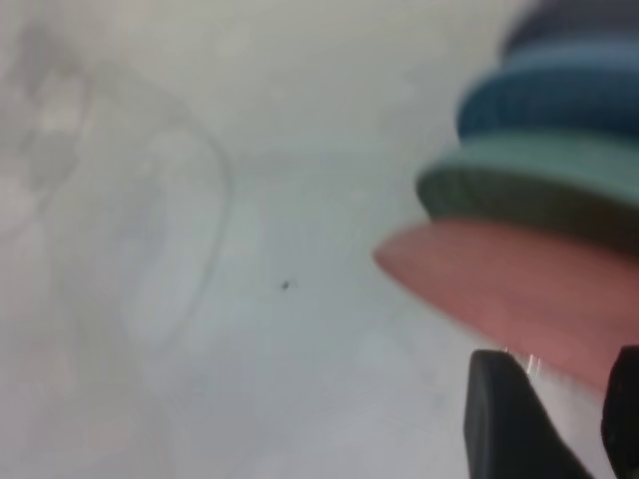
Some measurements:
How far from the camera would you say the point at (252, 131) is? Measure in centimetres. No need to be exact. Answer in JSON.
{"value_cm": 45}
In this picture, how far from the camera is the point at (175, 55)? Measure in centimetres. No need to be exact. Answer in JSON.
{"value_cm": 49}
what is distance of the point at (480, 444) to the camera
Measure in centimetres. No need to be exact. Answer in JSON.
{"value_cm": 11}
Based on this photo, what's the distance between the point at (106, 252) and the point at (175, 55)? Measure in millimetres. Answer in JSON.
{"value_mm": 168}
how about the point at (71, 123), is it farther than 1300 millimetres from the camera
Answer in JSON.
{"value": false}
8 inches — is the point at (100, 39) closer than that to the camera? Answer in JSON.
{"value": false}
